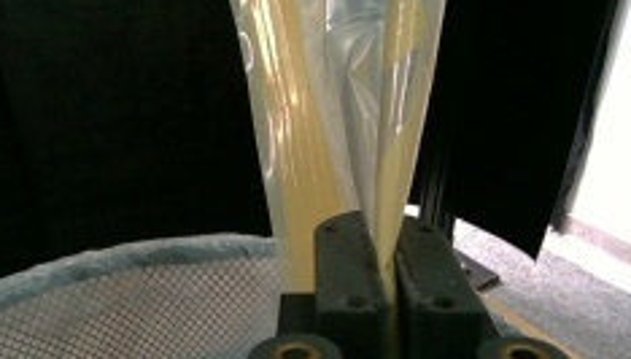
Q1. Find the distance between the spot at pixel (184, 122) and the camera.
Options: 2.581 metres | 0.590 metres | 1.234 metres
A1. 1.234 metres

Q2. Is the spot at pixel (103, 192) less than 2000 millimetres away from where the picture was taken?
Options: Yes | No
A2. Yes

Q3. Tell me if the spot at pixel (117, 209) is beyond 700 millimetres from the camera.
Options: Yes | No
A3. Yes

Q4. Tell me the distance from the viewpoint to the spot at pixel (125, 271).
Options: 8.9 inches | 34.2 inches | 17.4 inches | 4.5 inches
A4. 8.9 inches

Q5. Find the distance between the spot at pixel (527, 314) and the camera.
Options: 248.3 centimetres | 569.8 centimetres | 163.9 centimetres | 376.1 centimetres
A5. 163.9 centimetres

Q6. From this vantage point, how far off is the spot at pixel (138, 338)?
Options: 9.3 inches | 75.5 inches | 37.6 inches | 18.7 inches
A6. 9.3 inches

